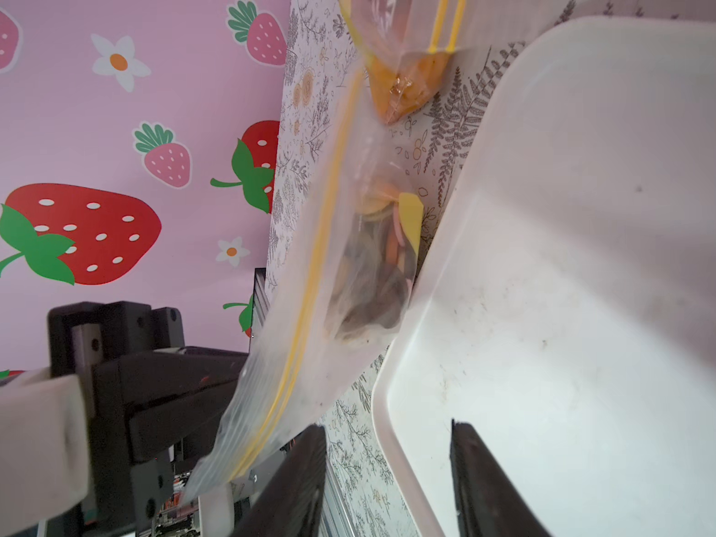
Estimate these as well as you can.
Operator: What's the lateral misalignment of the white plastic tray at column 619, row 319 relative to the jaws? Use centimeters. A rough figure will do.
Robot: 9 cm right
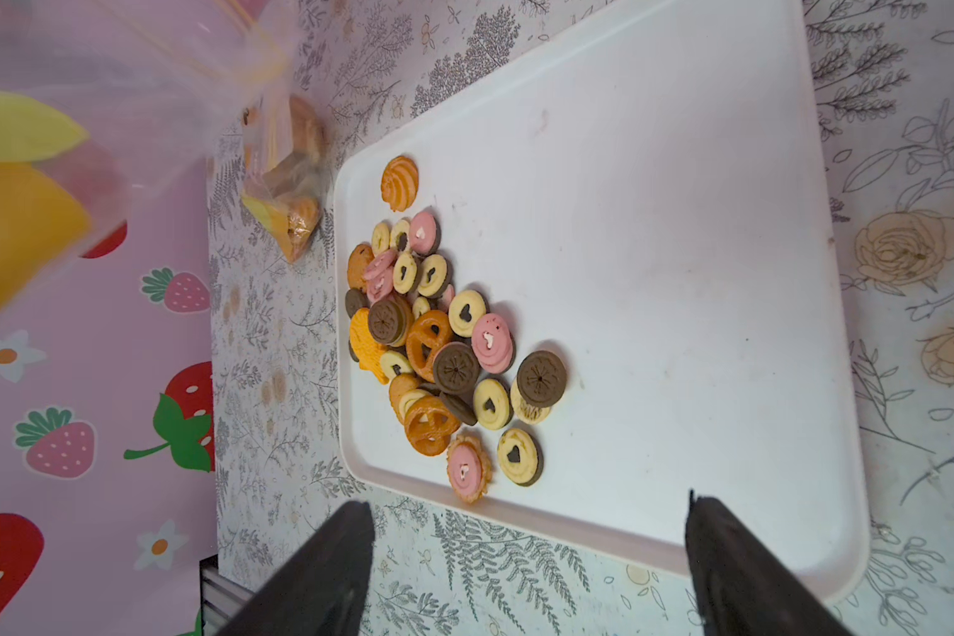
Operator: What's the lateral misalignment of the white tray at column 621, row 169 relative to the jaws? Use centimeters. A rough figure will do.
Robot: 5 cm right
